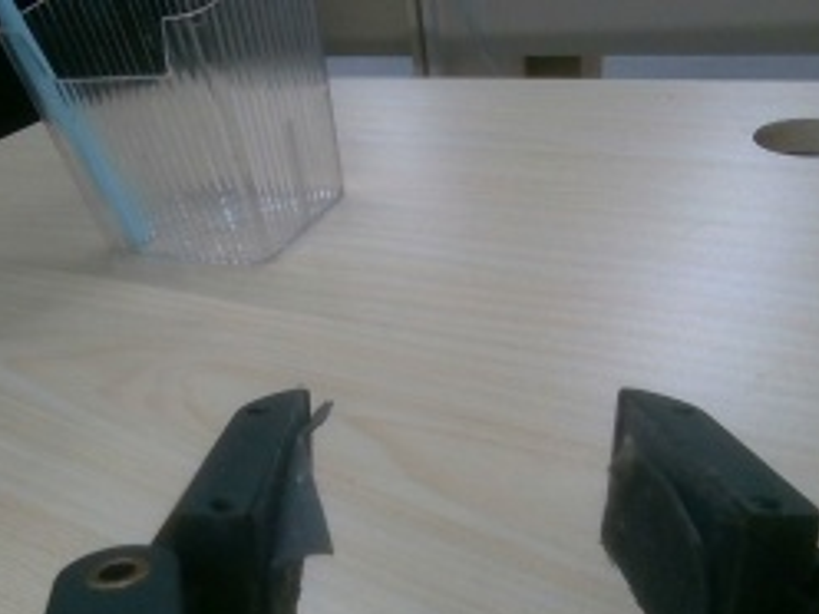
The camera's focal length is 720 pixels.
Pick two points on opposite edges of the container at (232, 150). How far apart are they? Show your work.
Physical size ~ 12.8 cm
Opposite edges: (51, 132), (335, 132)
Size in the image = 335 - 51 = 284 px
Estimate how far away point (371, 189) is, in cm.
37.0
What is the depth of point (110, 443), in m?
0.24
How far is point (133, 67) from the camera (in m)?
0.34
